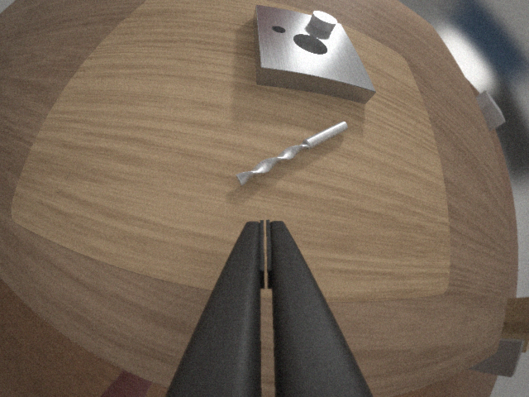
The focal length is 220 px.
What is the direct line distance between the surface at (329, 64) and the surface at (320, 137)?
~8 centimeters
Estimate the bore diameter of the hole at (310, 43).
~4 centimeters
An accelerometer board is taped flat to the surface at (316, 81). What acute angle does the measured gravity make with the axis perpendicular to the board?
~89 deg
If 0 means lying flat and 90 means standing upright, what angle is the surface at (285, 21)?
~0 deg
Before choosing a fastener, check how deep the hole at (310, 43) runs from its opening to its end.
~1 centimeter
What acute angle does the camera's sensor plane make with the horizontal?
~20 deg
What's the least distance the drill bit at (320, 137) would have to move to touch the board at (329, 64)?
~3 centimeters
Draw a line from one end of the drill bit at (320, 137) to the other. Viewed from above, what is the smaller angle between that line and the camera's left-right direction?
~34 deg
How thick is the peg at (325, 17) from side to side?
~3 centimeters
